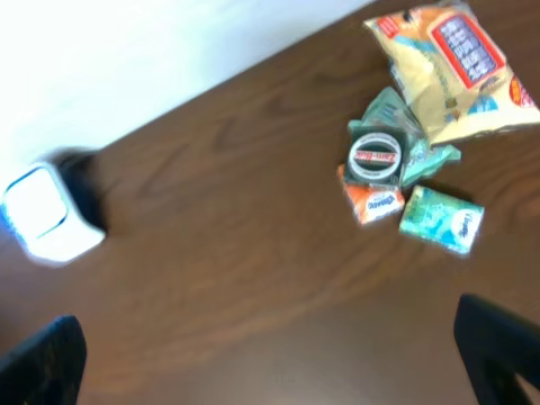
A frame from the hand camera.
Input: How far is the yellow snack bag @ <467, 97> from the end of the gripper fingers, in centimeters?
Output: 40.0 cm
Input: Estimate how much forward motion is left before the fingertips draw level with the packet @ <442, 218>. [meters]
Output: 0.274 m
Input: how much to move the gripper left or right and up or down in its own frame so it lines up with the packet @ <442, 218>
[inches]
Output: Right by 7.7 in and down by 4.2 in
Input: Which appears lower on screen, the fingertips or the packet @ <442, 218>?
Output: The fingertips
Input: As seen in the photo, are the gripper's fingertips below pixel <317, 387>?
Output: No
